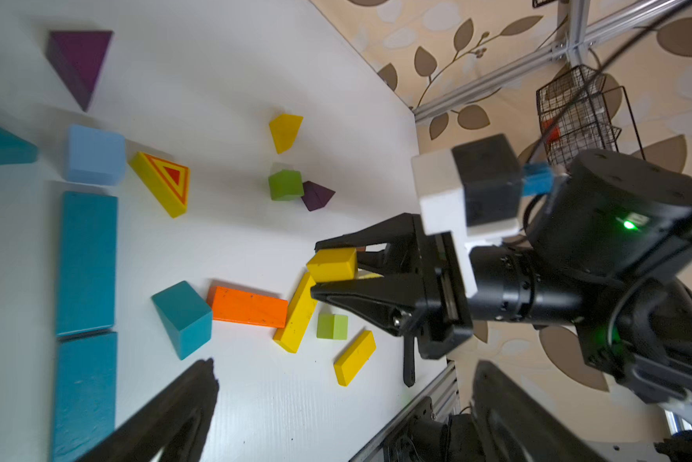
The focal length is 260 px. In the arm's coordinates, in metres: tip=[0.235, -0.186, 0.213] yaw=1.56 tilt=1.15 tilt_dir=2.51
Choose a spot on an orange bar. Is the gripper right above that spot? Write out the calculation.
Orange bar: pixel (236, 307)
Spot straight below the gripper: (143, 352)
Gap right in the picture ≈ 0.065 m
Gap up in the picture ≈ 0.036 m
Picture right, in the arm's axes = (cos(yaw), sin(yaw)) = (cos(1.56), sin(1.56)) = (0.011, 1.000)
Picture up, in the arm's axes = (-sin(yaw), cos(yaw)) = (-1.000, 0.011)
Move = gap right × picture right + gap up × picture up = 0.065 × (0.011, 1.000) + 0.036 × (-1.000, 0.011) = (-0.035, 0.065) m
Goal = tip + move = (0.235, -0.186) + (-0.035, 0.065) = (0.200, -0.121) m
Length of the move = √((-0.035)² + 0.065²) = 0.074 m
Lined up (within 0.02 m)? 0.074 ≥ 0.02, so no
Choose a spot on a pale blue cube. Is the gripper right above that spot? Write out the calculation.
Pale blue cube: pixel (97, 162)
Spot straight below the gripper: (143, 352)
Gap right in the picture ≈ -0.065 m
Gap up in the picture ≈ 0.117 m
Picture right, in the arm's axes = (cos(yaw), sin(yaw)) = (cos(1.56), sin(1.56)) = (0.011, 1.000)
Picture up, in the arm's axes = (-sin(yaw), cos(yaw)) = (-1.000, 0.011)
Move = gap right × picture right + gap up × picture up = -0.065 × (0.011, 1.000) + 0.117 × (-1.000, 0.011) = (-0.118, -0.064) m
Goal = tip + move = (0.235, -0.186) + (-0.118, -0.064) = (0.117, -0.250) m
Length of the move = √((-0.118)² + (-0.064)²) = 0.134 m
Lined up (within 0.02 m)? 0.134 ≥ 0.02, so no
